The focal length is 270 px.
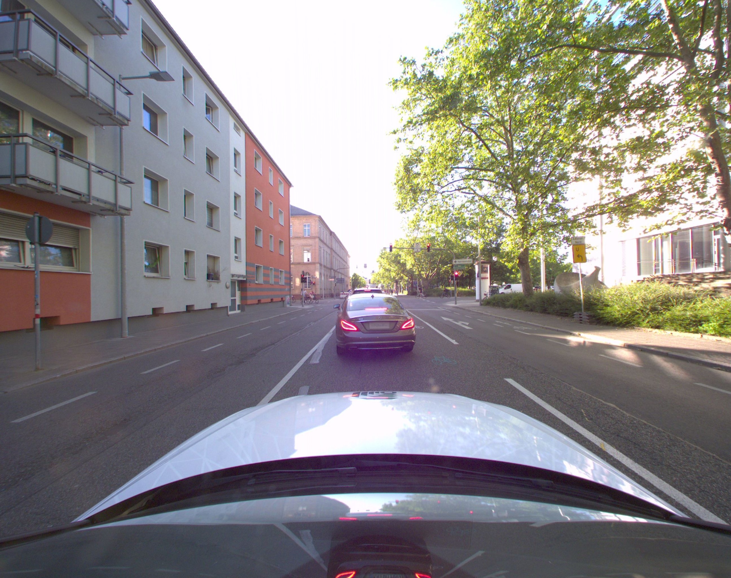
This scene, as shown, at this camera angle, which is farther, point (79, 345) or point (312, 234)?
point (312, 234)

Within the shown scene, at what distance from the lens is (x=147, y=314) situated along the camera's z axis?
33.6ft

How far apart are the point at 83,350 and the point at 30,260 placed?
2599 millimetres

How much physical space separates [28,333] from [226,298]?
8.91 metres

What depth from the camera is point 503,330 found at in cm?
1015

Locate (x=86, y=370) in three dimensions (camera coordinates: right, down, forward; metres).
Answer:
(-6.18, 1.78, 5.94)

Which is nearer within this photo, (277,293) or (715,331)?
(715,331)

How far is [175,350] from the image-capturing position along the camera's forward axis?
25.4ft

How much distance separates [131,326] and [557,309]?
17.9 metres

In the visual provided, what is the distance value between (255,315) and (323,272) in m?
27.8

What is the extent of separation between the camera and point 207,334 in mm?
10204

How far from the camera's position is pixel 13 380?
16.8ft

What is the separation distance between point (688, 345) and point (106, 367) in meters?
13.6

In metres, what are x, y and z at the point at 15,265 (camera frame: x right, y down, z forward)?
(-8.80, -0.55, 6.78)

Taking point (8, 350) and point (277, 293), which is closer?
point (8, 350)

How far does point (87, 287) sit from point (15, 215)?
7.49 ft

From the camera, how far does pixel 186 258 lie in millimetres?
12837

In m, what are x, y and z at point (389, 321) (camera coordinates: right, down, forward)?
(0.40, 0.71, 5.81)

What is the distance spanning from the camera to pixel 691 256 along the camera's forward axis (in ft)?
61.8

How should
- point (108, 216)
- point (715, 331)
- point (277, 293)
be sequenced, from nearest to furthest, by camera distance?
point (715, 331) → point (108, 216) → point (277, 293)

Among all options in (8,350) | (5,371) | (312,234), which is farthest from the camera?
(312,234)

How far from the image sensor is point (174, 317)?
11.9m

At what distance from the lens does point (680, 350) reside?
6.31 m
